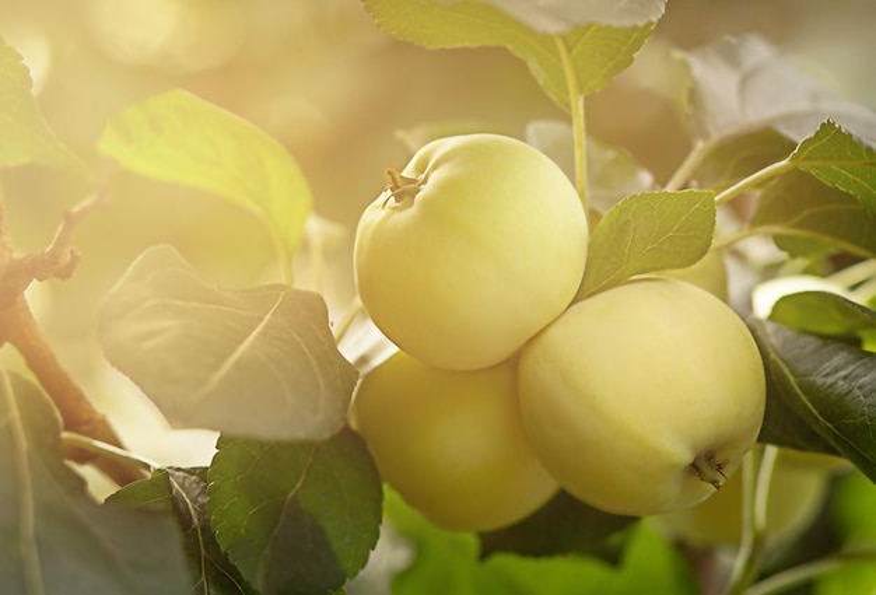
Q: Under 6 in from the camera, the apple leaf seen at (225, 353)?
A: No.
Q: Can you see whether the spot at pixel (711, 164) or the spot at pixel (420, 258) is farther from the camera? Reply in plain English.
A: That's the spot at pixel (711, 164).
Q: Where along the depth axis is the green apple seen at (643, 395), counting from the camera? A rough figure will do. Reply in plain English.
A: Estimated at 16 in.
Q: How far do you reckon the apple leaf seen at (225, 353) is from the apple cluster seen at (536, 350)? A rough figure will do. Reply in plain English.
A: About 4 in apart.
